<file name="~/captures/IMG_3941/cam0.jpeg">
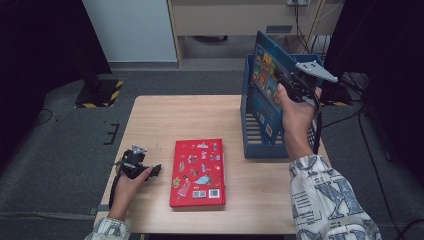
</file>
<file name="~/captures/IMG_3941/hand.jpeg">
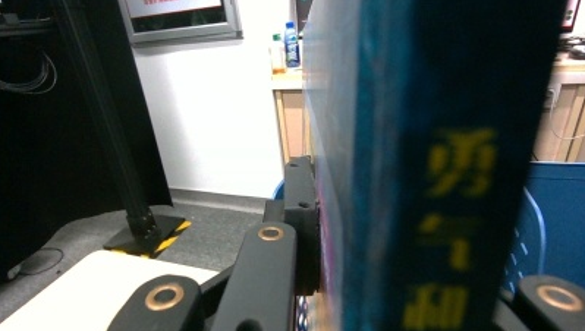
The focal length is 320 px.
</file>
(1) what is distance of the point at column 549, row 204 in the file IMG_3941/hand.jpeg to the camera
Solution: 0.8 feet
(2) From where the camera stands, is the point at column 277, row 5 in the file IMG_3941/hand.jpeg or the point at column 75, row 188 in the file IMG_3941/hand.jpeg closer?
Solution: the point at column 277, row 5 in the file IMG_3941/hand.jpeg
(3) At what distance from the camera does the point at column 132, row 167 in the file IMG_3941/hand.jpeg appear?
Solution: 5.1 feet
